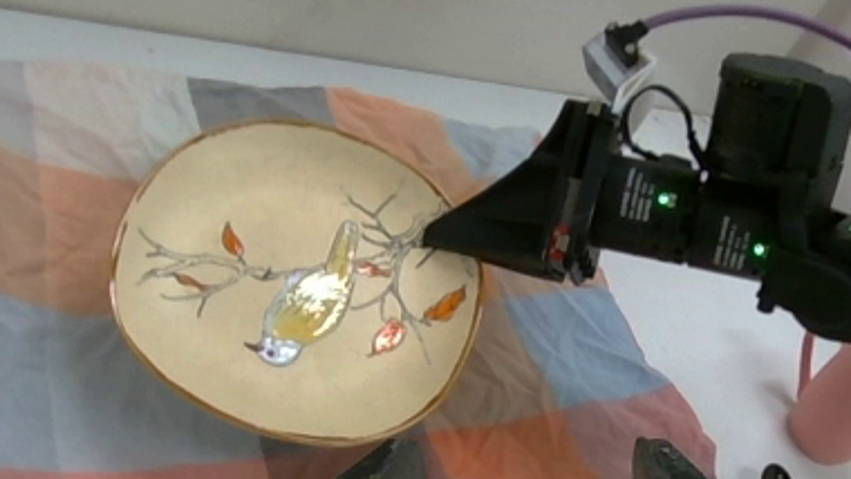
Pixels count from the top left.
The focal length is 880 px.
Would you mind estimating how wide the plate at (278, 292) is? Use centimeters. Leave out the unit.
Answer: 19.6
